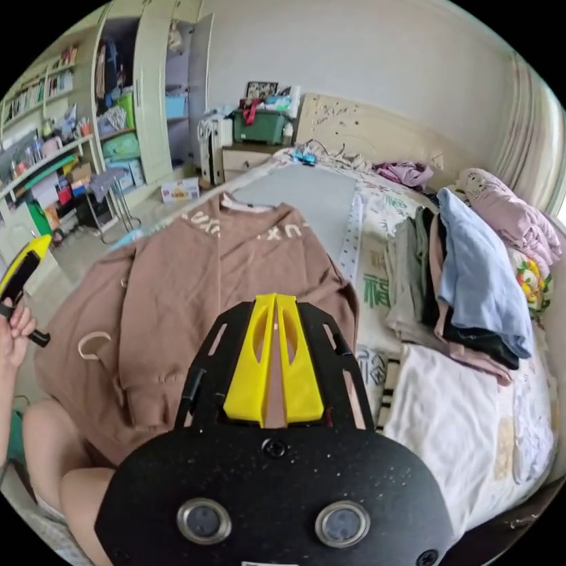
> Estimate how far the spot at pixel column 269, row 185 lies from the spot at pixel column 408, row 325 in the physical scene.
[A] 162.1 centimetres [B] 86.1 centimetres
[B] 86.1 centimetres
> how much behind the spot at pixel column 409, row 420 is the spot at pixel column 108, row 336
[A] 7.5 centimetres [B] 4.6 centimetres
[B] 4.6 centimetres
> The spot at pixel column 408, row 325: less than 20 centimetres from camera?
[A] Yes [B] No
[B] No
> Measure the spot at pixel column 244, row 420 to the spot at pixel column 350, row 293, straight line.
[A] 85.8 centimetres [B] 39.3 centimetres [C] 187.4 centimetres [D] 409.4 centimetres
[B] 39.3 centimetres
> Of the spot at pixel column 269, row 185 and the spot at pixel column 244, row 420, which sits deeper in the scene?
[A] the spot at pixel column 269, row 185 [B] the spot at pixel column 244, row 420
[A] the spot at pixel column 269, row 185
